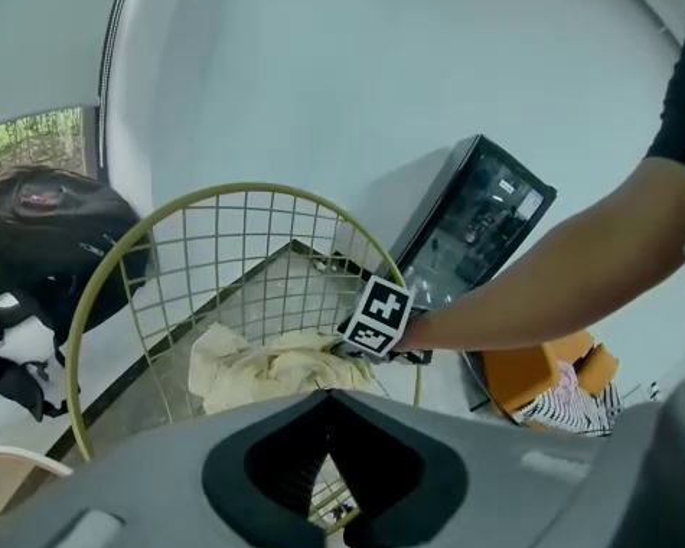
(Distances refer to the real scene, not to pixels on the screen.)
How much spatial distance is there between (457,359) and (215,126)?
5.378 feet

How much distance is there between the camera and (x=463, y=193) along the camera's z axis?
76.3cm

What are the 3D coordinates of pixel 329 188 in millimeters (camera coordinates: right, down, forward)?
(-77, -530, 1293)

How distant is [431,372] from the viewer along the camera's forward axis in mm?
1138

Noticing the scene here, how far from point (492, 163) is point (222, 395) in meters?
1.025

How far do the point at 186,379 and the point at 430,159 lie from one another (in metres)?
1.537

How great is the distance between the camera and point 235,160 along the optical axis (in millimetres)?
557

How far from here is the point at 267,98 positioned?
0.518 m

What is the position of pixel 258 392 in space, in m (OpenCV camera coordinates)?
(-0.128, 0.184, 0.295)

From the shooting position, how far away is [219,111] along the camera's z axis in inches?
15.83

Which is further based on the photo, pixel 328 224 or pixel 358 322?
pixel 328 224

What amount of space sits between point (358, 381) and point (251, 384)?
0.670 feet

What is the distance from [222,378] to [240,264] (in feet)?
2.491

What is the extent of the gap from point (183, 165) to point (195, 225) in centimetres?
18.7

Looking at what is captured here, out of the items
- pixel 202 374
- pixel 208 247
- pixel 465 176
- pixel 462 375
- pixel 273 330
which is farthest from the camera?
pixel 462 375

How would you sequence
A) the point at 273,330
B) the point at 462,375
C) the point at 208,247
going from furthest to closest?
the point at 462,375 → the point at 273,330 → the point at 208,247

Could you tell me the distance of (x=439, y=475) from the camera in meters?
0.044

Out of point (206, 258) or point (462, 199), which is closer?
point (206, 258)

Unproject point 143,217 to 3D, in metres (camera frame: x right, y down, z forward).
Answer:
(-0.467, -0.141, 0.395)

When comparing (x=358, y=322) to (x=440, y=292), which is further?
(x=440, y=292)

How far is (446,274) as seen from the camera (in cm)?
94.0

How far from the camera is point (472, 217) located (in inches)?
31.16

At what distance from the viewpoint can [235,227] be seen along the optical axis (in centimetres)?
74.2
